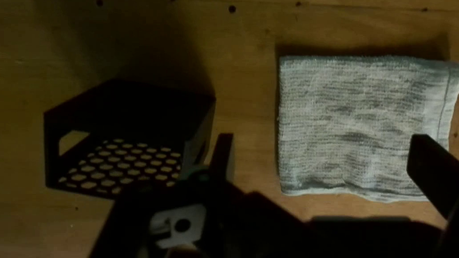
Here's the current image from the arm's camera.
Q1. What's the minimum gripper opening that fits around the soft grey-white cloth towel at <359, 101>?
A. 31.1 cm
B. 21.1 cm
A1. B.

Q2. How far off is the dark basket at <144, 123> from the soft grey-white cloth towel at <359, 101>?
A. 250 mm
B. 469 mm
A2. A.

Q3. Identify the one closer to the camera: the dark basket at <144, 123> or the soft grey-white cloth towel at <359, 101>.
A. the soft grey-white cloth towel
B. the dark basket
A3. B.

